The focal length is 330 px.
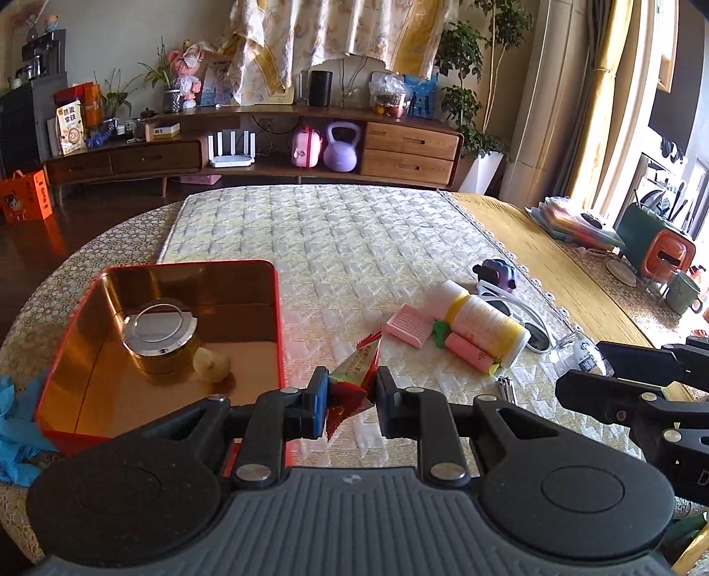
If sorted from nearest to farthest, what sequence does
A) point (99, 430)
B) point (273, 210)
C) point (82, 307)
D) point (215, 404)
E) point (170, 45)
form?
1. point (215, 404)
2. point (99, 430)
3. point (82, 307)
4. point (273, 210)
5. point (170, 45)

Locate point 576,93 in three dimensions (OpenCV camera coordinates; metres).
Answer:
(1.242, -1.108, 1.249)

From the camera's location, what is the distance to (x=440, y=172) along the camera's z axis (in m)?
1.65

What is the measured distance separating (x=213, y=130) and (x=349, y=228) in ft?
4.89

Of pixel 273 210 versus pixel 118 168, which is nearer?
pixel 273 210

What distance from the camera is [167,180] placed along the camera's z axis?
170.1 cm

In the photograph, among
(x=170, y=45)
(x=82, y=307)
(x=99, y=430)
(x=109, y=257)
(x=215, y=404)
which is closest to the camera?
(x=215, y=404)

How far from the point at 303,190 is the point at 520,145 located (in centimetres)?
161.6

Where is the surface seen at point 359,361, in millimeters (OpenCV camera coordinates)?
(4, 29, 144)

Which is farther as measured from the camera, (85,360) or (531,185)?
(531,185)

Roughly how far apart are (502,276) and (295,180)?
5.344 ft

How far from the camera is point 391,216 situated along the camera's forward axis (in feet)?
1.77

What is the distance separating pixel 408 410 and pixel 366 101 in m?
1.96

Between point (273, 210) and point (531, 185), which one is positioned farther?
point (531, 185)

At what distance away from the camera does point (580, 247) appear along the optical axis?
1.904 ft

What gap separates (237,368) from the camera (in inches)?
10.64

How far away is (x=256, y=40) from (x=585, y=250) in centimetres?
166.9

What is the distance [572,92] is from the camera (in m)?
1.25

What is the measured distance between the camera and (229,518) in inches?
1.77

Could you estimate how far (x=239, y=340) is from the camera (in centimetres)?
29.3

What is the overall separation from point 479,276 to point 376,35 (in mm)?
1590

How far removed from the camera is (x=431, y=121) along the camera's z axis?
1669mm

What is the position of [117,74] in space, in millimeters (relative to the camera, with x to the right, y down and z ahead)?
(-1433, -1358, 1310)
